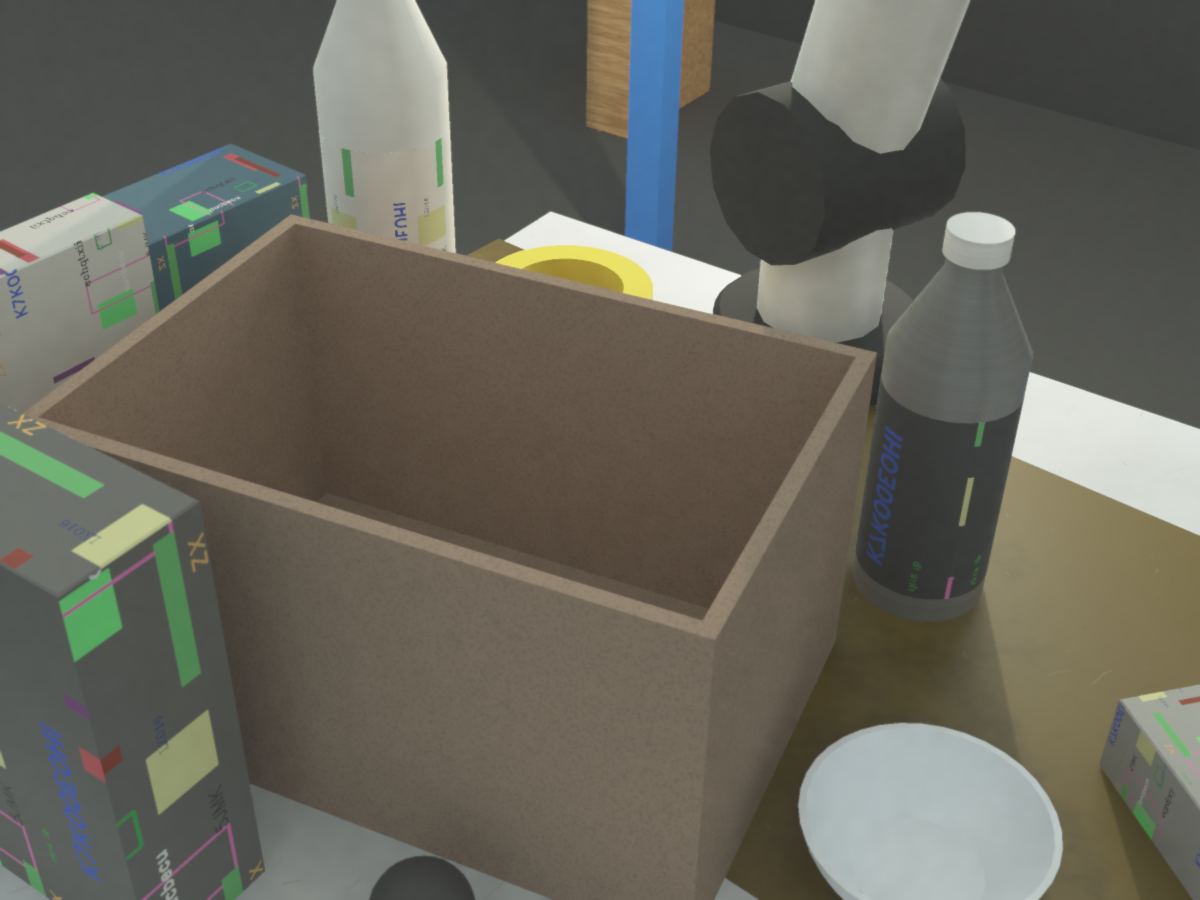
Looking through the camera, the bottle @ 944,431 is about 0.701 metres away.
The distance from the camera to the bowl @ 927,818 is 0.659 metres.
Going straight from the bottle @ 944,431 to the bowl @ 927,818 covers 0.175 metres.
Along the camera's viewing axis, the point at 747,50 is 3.369 metres out.
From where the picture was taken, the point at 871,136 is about 0.832 metres away.
